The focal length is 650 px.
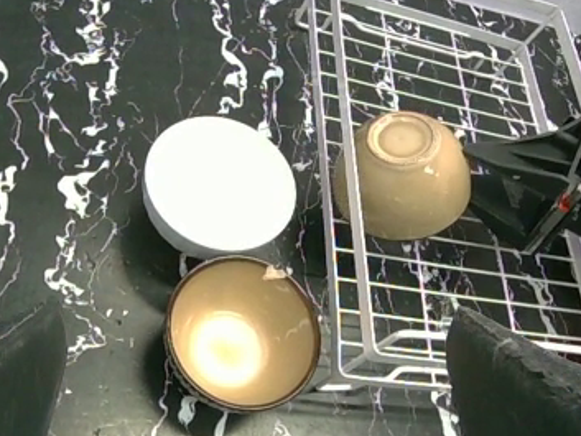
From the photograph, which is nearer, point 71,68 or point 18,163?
point 18,163

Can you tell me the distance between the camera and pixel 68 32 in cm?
58.1

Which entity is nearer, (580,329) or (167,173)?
(167,173)

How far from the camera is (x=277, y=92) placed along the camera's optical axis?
2.095ft

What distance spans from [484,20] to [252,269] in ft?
1.715

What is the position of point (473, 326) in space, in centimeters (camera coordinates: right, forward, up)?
(3.7, 13.2, -2.2)

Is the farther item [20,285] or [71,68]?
[71,68]

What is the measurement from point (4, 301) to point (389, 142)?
306mm

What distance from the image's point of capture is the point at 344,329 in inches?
20.91

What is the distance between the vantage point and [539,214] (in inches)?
20.38

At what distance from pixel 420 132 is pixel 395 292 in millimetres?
154

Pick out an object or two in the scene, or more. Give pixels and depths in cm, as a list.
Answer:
- dark bowl (244, 334): 48.9 cm

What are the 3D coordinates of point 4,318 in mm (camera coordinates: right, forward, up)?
(-203, 445, -71)

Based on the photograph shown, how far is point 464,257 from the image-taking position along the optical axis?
24.58 inches

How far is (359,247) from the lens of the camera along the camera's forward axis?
0.460 metres

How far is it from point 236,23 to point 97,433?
422mm

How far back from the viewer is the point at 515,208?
0.525m

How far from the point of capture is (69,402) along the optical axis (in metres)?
0.435
